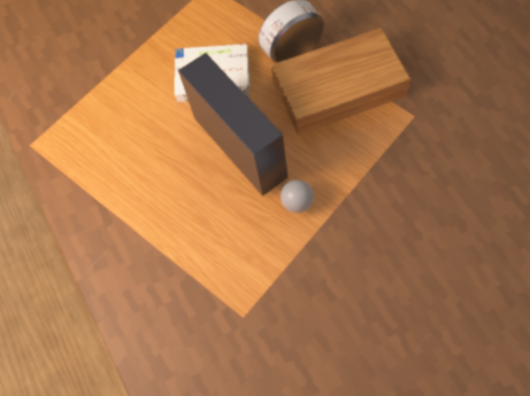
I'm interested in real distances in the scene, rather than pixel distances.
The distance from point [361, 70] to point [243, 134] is 20.3 cm.
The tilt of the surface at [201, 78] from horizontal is 0°.
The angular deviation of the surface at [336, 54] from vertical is 90°.
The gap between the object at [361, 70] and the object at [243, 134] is 4.7 cm.
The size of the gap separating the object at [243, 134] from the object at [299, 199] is 1.5 cm.
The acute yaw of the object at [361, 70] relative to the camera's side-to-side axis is 20°.
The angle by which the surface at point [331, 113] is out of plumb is 1°.
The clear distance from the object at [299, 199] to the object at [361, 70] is 7.6 cm.
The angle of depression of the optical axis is 65°.
